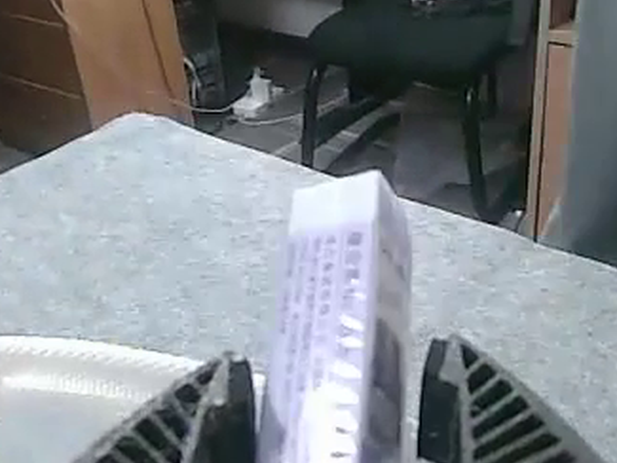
The stationery block seen at (348,268) has a depth from the camera of 14.0 cm.
The vector from the stationery block seen at (348,268) to the surface at (186,446) has a length of 4.4 cm.
Relative to the camera, the surface at (393,384) is deeper than the surface at (186,446) by 2.9 cm.
The camera is separated from the surface at (249,222) by 57.6 cm.
Going straight from the surface at (4,308) to the surface at (249,222) covers 16.2 cm.
When the surface at (16,287) and the surface at (0,427) are compared by distance to the camera, the closer is the surface at (0,427).
The surface at (610,25) appears at a camera distance of 76.2 cm.
